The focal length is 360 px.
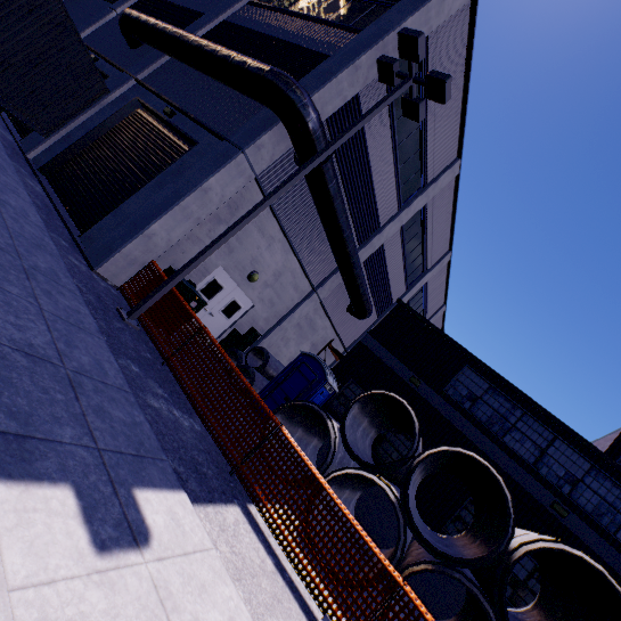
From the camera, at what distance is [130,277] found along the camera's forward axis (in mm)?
10050

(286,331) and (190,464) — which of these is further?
(286,331)

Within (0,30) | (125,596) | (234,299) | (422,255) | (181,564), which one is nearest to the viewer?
(125,596)

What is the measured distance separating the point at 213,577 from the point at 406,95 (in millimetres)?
11920

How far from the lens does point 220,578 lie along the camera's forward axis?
13.1ft

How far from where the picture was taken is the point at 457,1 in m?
11.5

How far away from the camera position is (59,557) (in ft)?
8.61

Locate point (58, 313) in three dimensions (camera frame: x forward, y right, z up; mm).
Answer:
(5459, -3778, -36)

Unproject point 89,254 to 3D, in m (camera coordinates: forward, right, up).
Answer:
(9.59, -5.87, 1.51)

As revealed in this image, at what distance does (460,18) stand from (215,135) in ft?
32.0

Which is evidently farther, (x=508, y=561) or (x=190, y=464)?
(x=508, y=561)

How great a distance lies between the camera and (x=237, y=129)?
1039cm

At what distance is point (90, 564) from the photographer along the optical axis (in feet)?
9.16

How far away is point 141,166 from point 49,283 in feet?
23.9

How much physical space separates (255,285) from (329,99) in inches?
271

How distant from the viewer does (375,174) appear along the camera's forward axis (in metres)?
14.7

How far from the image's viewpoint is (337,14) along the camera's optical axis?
12.5m

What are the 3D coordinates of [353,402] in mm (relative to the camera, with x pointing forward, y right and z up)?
(10036, 1172, -2471)

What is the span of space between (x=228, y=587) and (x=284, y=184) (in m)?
8.10

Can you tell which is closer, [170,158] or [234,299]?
[170,158]

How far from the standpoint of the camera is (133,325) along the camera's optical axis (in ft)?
28.2

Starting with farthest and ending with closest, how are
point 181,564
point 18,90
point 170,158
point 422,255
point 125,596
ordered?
point 422,255
point 170,158
point 18,90
point 181,564
point 125,596

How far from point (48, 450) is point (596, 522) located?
15.4 m
